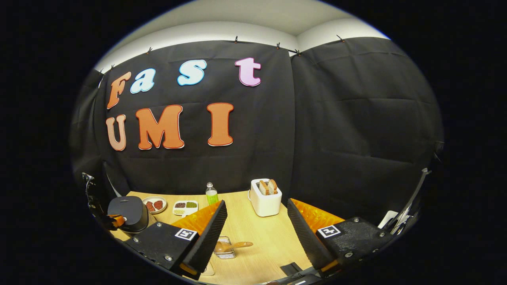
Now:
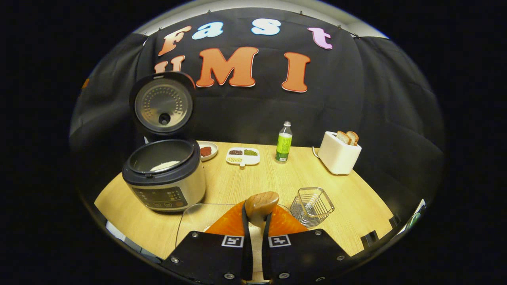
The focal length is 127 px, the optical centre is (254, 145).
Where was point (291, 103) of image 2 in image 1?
[219, 155]
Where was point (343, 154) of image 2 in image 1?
[262, 203]
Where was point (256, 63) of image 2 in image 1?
[182, 123]
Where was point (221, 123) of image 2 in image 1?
[166, 180]
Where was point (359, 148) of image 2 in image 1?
[278, 195]
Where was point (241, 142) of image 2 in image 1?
[187, 194]
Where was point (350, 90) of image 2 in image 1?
[281, 127]
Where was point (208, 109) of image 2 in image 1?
[153, 168]
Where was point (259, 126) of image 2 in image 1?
[196, 179]
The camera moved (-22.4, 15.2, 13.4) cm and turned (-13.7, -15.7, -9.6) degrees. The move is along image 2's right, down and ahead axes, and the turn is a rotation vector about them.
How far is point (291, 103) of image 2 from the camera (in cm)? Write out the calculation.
In image 1: (219, 155)
Lens distortion: too large to triangulate
Depth by eye ~ 72.1 cm
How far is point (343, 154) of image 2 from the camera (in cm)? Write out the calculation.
In image 1: (262, 203)
Lens distortion: too large to triangulate
Depth by eye ~ 44.3 cm
